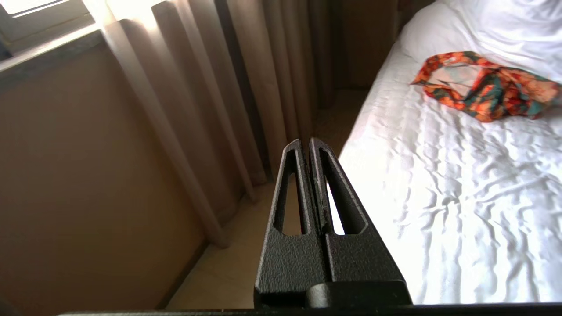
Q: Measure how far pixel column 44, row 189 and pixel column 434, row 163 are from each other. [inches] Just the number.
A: 44.4
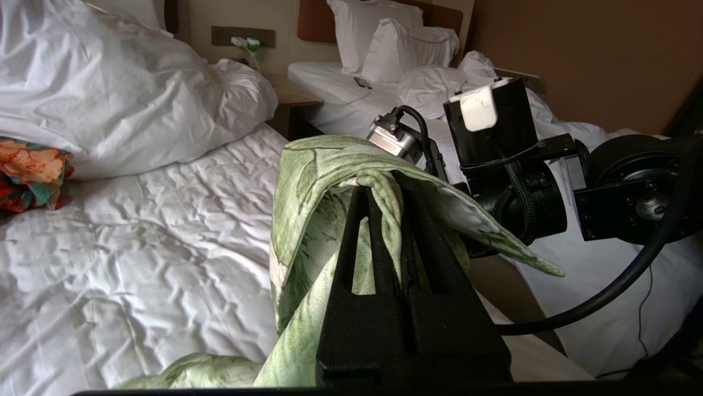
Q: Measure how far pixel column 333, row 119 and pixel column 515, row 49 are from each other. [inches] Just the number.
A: 49.9
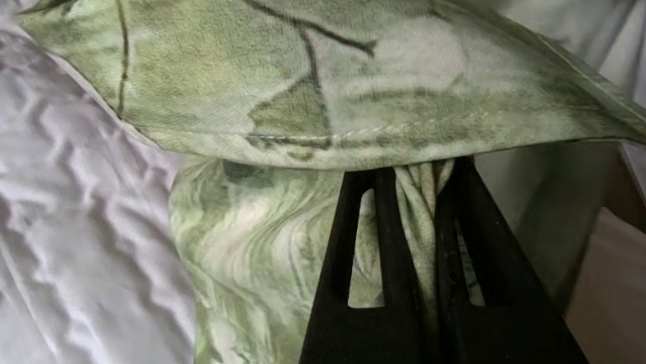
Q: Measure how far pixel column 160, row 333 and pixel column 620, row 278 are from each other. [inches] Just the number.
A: 17.4
